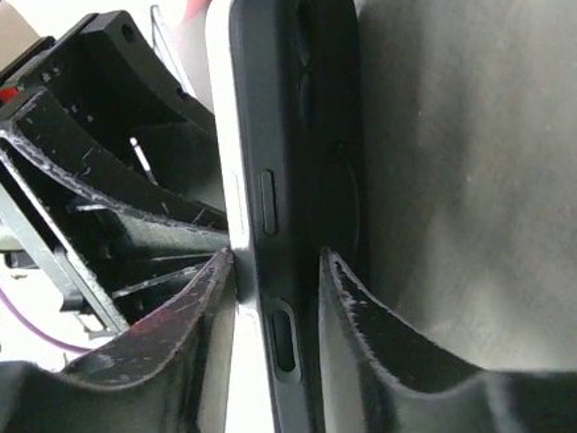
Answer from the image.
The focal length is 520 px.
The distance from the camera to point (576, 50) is 103 millimetres.
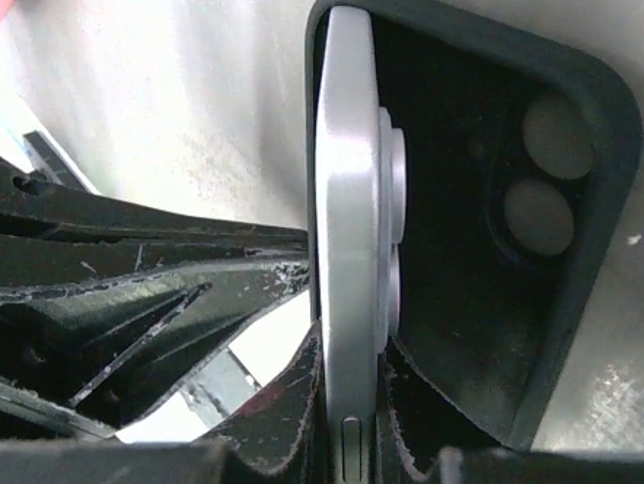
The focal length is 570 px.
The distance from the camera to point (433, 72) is 111 millimetres.
